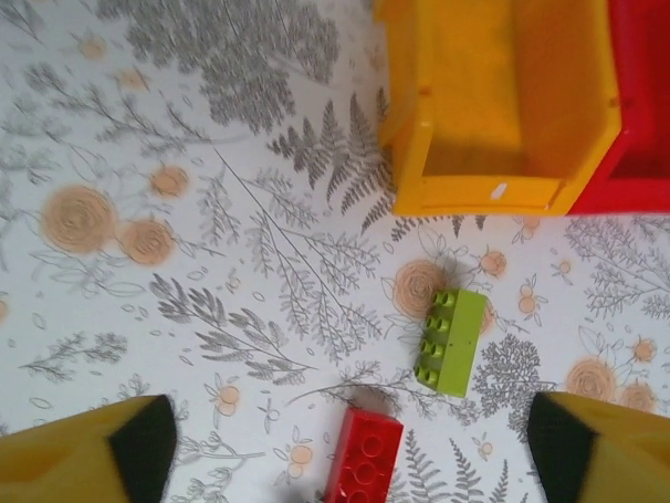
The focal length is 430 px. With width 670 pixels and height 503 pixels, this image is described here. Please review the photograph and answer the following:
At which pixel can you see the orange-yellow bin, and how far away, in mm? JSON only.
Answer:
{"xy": [504, 90], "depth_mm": 314}

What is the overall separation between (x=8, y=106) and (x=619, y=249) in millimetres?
421

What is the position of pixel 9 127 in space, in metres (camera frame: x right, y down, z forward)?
(-0.189, -0.072, 0.251)

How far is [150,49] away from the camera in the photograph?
0.271 metres

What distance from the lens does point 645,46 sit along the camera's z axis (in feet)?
1.118

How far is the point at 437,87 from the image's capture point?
30.4cm

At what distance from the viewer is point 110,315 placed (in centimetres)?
25.2

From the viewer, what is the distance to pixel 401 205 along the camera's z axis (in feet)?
0.848

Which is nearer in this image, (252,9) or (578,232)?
(252,9)

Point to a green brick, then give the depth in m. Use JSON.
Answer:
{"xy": [451, 339], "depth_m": 0.256}

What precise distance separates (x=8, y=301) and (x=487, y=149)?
31.6 centimetres

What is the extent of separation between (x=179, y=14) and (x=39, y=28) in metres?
0.081

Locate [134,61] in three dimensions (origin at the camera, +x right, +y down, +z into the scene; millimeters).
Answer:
(-125, -118, 268)

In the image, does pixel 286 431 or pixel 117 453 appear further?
pixel 286 431

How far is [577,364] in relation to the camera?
30.6 cm

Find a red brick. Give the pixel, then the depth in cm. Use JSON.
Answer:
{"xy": [364, 468], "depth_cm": 24.9}

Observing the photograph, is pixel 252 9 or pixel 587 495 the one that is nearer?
pixel 587 495

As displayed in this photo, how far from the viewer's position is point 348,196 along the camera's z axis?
286 millimetres

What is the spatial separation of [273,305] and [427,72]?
0.525 feet

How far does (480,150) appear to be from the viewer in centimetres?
30.5
